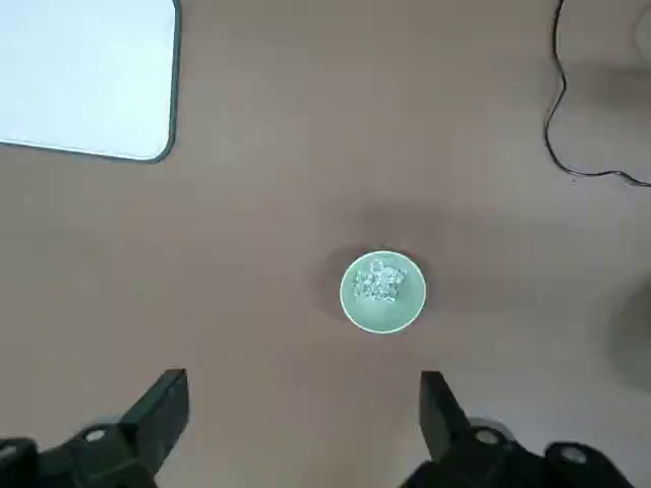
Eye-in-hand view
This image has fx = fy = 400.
Prompt: Set the gripper width for the small green bowl: how wide is it? I need it in centimetres.
Response: About 12.1 centimetres.

